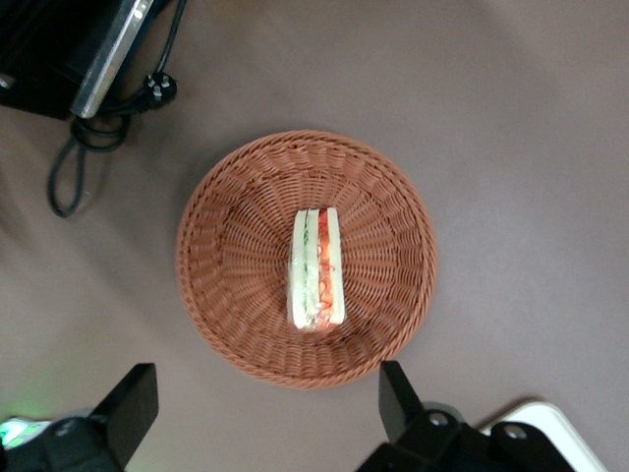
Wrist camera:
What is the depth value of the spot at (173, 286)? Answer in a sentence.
From where the picture was taken, the spot at (173, 286) is about 0.499 metres away.
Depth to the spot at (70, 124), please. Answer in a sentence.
The spot at (70, 124) has a depth from the camera of 0.479 metres.
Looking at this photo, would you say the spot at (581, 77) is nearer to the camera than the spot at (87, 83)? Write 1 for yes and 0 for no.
0
